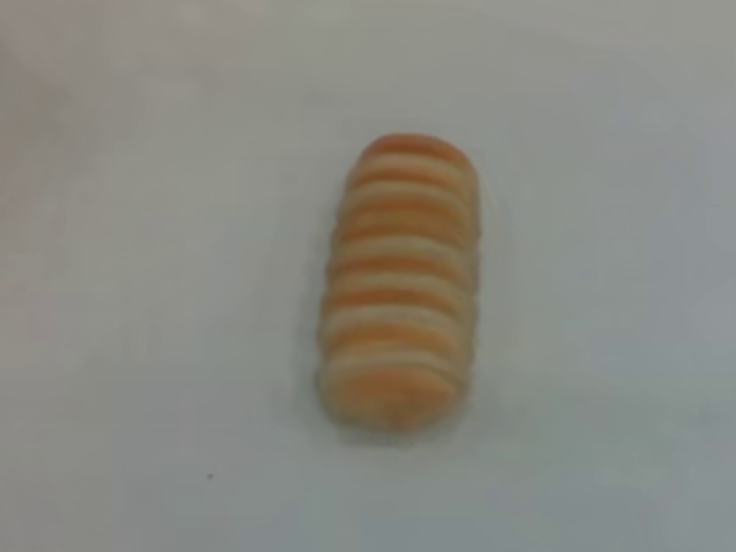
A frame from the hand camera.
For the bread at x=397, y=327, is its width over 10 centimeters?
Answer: Nope
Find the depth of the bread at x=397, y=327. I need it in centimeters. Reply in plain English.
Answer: The bread at x=397, y=327 is at a depth of 46.3 centimeters.
